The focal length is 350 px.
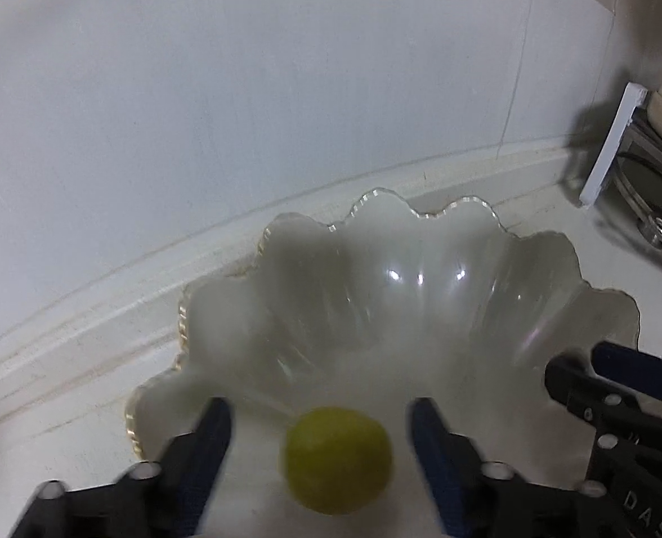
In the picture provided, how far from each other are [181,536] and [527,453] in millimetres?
187

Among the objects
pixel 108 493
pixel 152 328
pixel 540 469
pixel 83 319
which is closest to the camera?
pixel 108 493

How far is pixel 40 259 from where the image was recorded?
146 mm

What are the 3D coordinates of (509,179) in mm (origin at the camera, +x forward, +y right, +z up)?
(308, 178, 95)

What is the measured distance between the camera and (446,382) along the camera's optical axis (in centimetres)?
19.3

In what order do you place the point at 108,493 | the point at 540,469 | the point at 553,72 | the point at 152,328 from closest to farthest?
1. the point at 108,493
2. the point at 540,469
3. the point at 152,328
4. the point at 553,72

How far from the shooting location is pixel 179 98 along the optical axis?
5.56 inches

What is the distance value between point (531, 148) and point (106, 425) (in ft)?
1.46

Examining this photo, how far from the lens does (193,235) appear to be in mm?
201

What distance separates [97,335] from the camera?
0.19m

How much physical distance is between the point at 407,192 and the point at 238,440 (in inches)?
8.08

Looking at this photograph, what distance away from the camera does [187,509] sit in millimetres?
61

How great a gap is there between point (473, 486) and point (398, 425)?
4.69 inches

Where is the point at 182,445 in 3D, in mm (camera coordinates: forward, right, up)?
(78, -40, -46)

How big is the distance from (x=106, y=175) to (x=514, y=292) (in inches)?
9.71

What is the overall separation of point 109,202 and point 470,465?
0.20 meters

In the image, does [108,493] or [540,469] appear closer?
[108,493]

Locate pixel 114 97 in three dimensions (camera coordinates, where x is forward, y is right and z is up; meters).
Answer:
(0.122, -0.096, 0.083)

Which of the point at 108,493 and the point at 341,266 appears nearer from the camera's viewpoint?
the point at 108,493

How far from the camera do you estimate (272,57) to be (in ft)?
0.49

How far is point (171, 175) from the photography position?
0.17 metres

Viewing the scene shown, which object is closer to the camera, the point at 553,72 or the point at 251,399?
the point at 251,399

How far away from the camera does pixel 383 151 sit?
0.23 m
